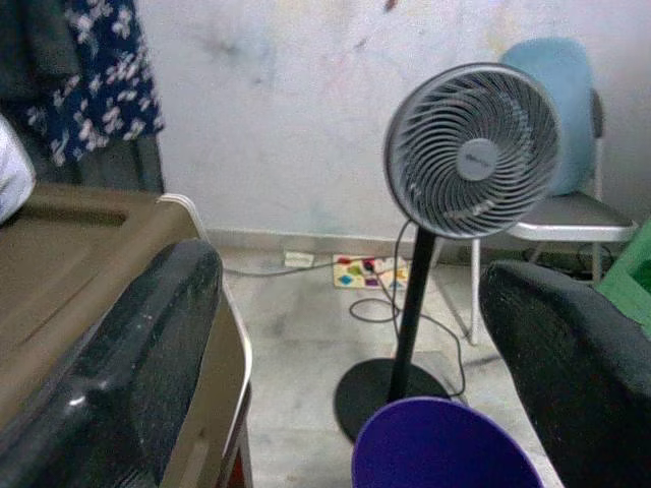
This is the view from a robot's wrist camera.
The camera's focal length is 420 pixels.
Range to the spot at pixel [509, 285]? 91 millimetres, roughly.
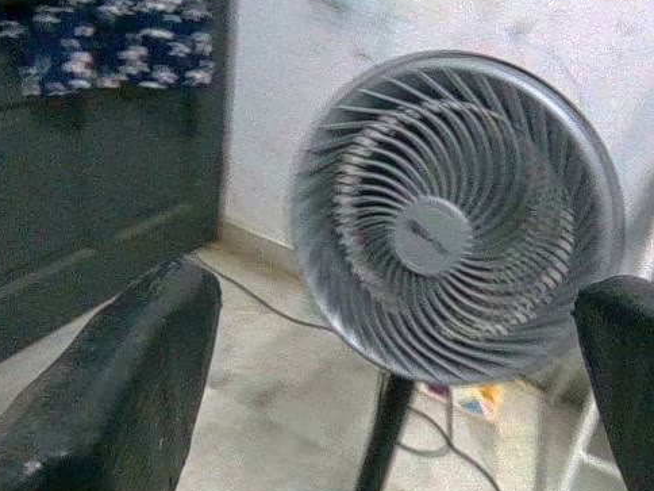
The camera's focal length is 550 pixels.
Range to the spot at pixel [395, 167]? 431 millimetres, roughly.
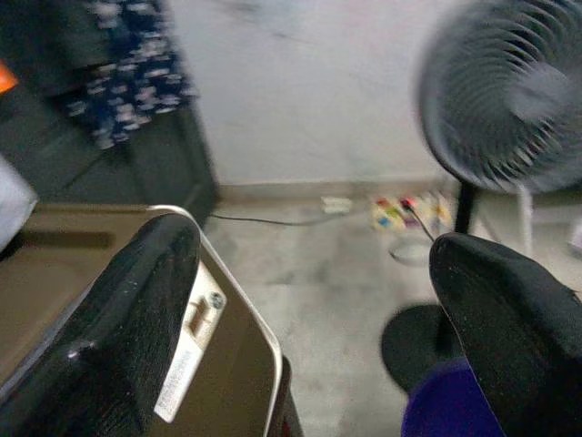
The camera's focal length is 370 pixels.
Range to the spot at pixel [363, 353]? 916 millimetres, roughly.
